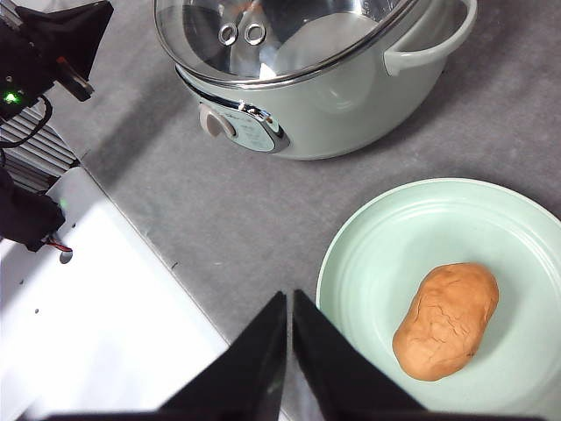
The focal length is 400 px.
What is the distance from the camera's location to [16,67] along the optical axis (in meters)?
0.337

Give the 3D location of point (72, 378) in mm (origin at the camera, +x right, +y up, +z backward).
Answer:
(-224, -176, -414)

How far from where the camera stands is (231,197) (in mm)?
424

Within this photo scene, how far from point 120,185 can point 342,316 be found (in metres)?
0.315

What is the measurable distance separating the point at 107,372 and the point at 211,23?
366 mm

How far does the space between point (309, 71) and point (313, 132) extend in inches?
2.50

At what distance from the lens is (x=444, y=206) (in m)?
0.334

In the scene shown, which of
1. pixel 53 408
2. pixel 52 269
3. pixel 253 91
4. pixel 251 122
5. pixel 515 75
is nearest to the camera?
pixel 253 91

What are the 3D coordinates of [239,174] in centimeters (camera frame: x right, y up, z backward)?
(-5.3, 3.8, -43.0)

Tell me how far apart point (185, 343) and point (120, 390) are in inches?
3.20

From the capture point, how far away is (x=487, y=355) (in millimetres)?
294

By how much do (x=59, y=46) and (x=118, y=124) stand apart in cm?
16.7

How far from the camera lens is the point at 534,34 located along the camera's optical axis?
0.369m

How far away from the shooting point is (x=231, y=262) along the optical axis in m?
0.398

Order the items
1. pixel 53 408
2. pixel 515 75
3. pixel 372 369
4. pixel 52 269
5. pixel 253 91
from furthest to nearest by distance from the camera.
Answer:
pixel 52 269 → pixel 53 408 → pixel 515 75 → pixel 253 91 → pixel 372 369

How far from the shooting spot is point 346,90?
0.950ft

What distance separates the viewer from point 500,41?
378 mm

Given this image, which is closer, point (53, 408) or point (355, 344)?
point (355, 344)

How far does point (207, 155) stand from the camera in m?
0.454

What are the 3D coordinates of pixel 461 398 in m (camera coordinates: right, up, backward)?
(0.126, -0.138, -0.290)

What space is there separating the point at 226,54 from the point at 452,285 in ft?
1.026

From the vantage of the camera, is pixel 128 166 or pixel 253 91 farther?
pixel 128 166

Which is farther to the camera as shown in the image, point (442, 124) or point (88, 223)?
point (88, 223)
